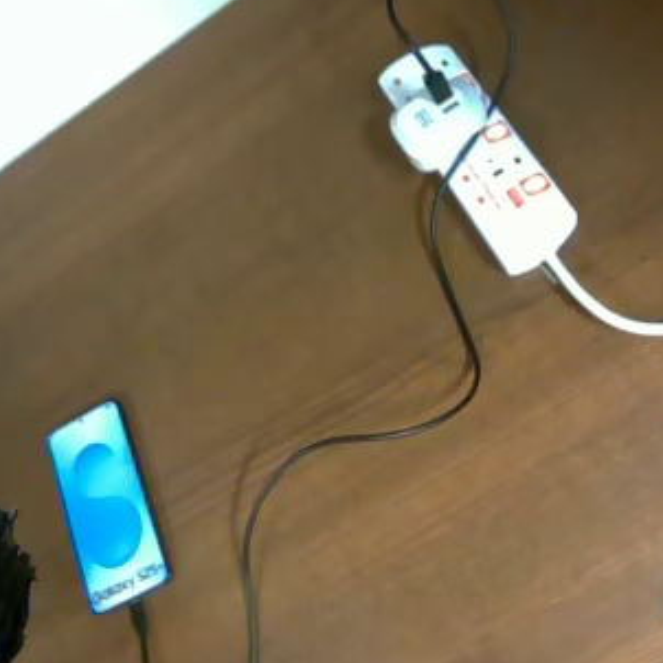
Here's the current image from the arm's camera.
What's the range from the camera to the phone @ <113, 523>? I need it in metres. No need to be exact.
0.57 metres
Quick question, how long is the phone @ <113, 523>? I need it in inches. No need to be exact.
6 inches
